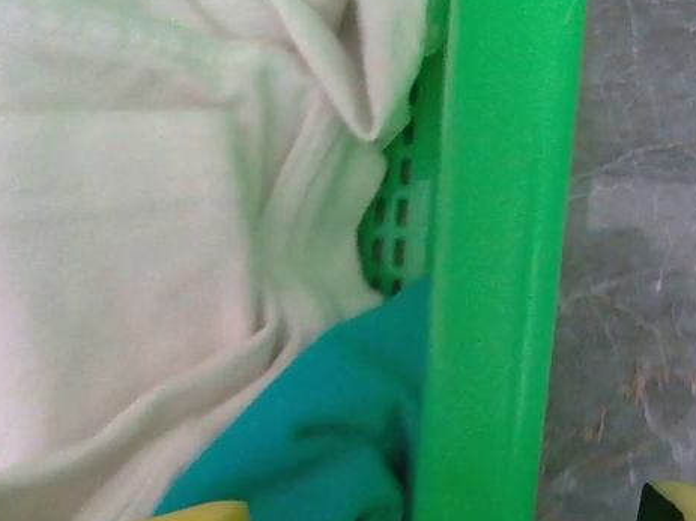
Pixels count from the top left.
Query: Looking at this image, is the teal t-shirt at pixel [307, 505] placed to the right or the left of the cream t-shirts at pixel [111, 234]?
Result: right
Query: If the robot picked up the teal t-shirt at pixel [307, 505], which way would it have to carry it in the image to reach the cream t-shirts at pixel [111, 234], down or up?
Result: up
